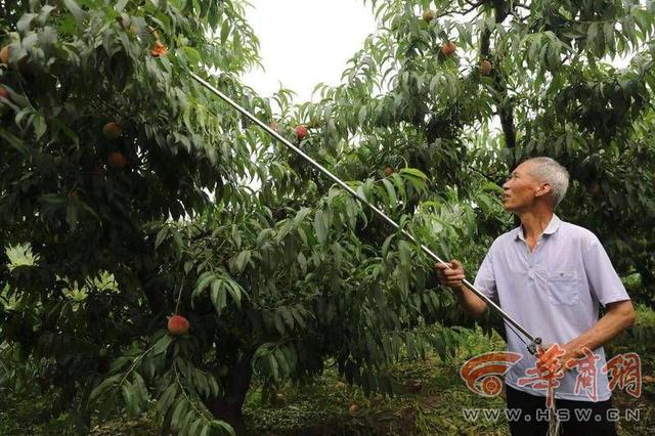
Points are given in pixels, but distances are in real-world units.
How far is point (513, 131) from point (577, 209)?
51 cm

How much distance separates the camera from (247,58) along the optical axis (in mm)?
3564

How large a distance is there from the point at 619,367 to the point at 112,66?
2.14m

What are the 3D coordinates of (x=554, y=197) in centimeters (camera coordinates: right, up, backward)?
(68, 6, -185)

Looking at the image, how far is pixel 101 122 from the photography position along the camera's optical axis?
6.26 feet

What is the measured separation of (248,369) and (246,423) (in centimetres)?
79

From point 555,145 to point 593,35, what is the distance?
56 centimetres

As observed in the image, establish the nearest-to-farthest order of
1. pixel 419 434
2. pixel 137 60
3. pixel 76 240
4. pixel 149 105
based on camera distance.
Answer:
pixel 137 60, pixel 149 105, pixel 76 240, pixel 419 434

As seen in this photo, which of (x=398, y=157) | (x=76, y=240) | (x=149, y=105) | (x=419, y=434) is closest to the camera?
(x=149, y=105)

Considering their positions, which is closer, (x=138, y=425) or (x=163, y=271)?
(x=163, y=271)

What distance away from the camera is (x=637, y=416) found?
3.14 metres

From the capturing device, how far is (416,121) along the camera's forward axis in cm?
273

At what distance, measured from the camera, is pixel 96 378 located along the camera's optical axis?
87.2 inches

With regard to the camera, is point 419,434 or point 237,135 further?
point 419,434

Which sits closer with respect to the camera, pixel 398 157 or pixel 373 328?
pixel 373 328

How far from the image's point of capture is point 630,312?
167 centimetres

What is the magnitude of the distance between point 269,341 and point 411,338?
52cm

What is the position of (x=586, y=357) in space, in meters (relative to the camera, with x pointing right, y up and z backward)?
(0.70, -0.38, -1.67)

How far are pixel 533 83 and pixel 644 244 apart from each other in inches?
51.0

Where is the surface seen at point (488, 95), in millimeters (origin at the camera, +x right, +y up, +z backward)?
(696, 528, -2672)

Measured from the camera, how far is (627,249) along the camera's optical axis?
9.22ft

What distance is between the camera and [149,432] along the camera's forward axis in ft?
11.1

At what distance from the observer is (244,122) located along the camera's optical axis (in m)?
2.43
